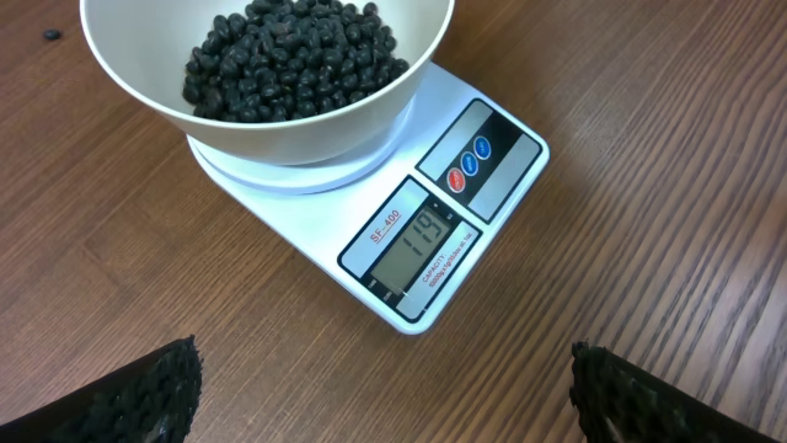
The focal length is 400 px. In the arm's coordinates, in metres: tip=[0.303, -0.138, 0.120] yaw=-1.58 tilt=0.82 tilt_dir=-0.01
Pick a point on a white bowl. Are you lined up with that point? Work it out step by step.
White bowl: at (143, 32)
Going straight down, the gripper lands at: (393, 370)
Gap right in the picture ≈ -0.131 m
Gap up in the picture ≈ 0.163 m
Picture right, in the arm's axes = (cos(yaw), sin(yaw)) = (cos(-1.58), sin(-1.58)) = (-0.009, -1.000)
Picture up, in the arm's axes = (-sin(yaw), cos(yaw)) = (1.000, -0.009)
Move = gap right × picture right + gap up × picture up = -0.131 × (-0.009, -1.000) + 0.163 × (1.000, -0.009) = (0.164, 0.130) m
New position = tip + move = (0.303, -0.138) + (0.164, 0.130) = (0.467, -0.008) m
Distance to move = √(0.164² + 0.130²) = 0.209 m
Lined up (within 0.02 m)? 0.209 ≥ 0.02, so no
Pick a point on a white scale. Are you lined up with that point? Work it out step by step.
White scale: at (395, 211)
Going straight down, the gripper lands at: (393, 370)
Gap right in the picture ≈ 0.001 m
Gap up in the picture ≈ 0.087 m
Picture right, in the arm's axes = (cos(yaw), sin(yaw)) = (cos(-1.58), sin(-1.58)) = (-0.009, -1.000)
Picture up, in the arm's axes = (-sin(yaw), cos(yaw)) = (1.000, -0.009)
Move = gap right × picture right + gap up × picture up = 0.001 × (-0.009, -1.000) + 0.087 × (1.000, -0.009) = (0.087, -0.002) m
New position = tip + move = (0.303, -0.138) + (0.087, -0.002) = (0.390, -0.140) m
Distance to move = √(0.087² + (-0.002)²) = 0.087 m
Lined up (within 0.02 m)? 0.087 ≥ 0.02, so no
